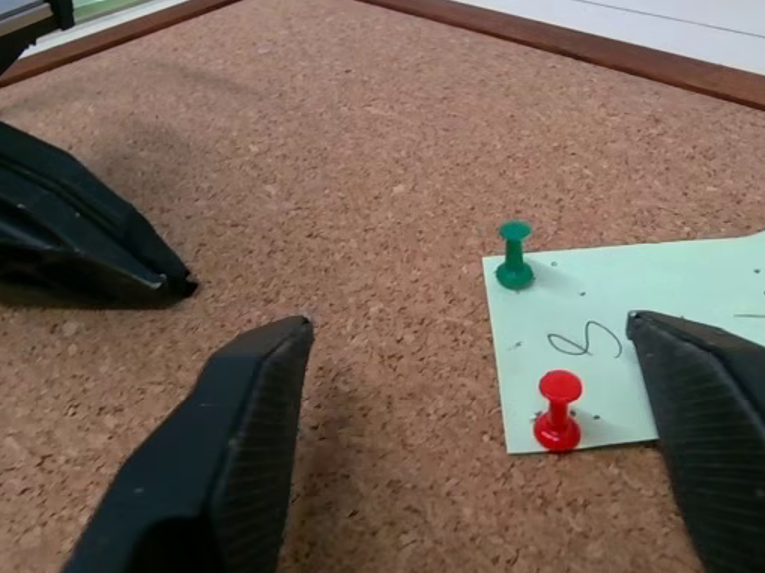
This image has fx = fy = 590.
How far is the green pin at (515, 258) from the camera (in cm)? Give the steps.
True size ≈ 1.5 cm
Edge pixels: (515, 220), (515, 289)
Size in the image = 289 - 220 = 69 px
Depth = focal length × true size / size in the image = 590 × 1.5 / 69 = 12.8 cm
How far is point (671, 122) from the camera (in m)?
0.17
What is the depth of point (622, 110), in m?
0.18
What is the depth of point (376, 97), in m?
0.20
